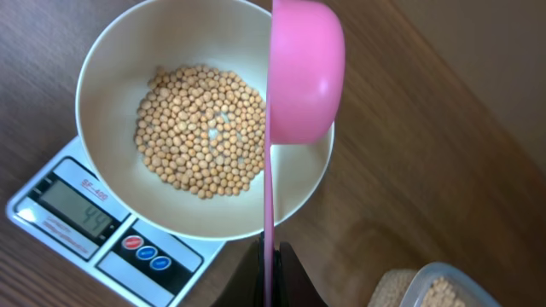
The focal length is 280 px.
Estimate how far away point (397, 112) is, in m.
0.375
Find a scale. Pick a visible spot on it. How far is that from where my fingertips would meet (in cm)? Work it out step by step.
Where the fingertips would meet: pixel (269, 254), depth: about 9.5 cm
Scale: pixel (148, 263), depth: about 22.9 cm
Forward = object depth - fingertip depth = 22.9 - 9.5 = 13.4 cm
Right of the fingertips: about -10.1 cm
Down from the fingertips: about 5.7 cm
Total distance = sqrt(forward^2 + right^2 + down^2) = sqrt(13.4^2 + (-10.1)^2 + 5.7^2) = 17.7 cm
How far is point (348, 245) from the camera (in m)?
0.317
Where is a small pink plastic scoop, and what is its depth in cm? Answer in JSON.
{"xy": [305, 72], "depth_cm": 10.7}
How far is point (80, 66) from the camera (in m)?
0.249
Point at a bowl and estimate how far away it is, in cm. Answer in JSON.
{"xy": [169, 33], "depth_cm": 20.6}
